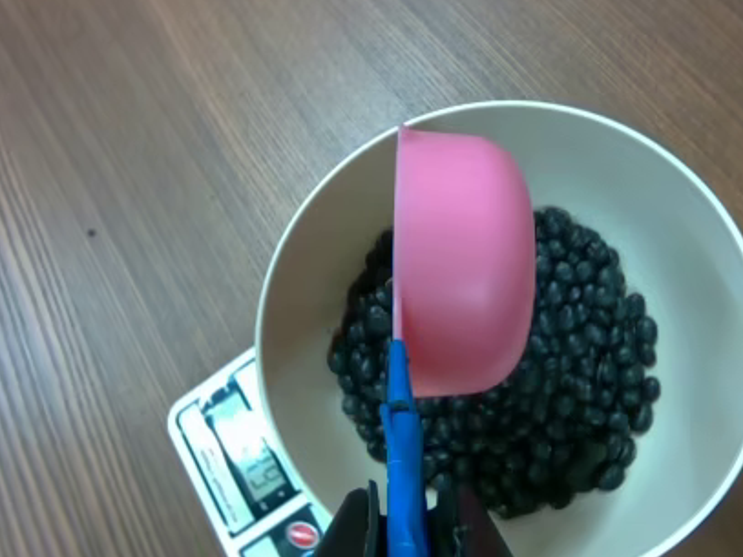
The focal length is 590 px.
The true length of the pink scoop, not its pixel size, is 6.5 cm.
Judging by eye, the scale is 27.0 cm from the camera.
The real-world width of the pink scoop is close to 3.3 cm.
In this photo, of the bowl and the pink scoop, the more distant one is the bowl.
The Euclidean distance from the pink scoop @ (466, 252) to the bowl @ (599, 170) measures 11.7 cm.
